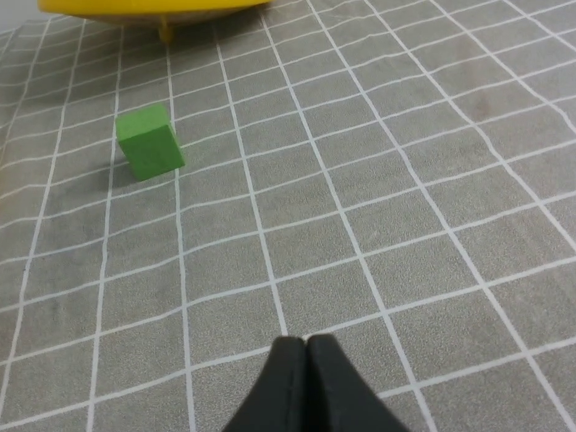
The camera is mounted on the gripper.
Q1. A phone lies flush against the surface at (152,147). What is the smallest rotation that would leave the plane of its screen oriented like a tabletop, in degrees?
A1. 90

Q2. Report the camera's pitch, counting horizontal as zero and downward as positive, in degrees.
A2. 41

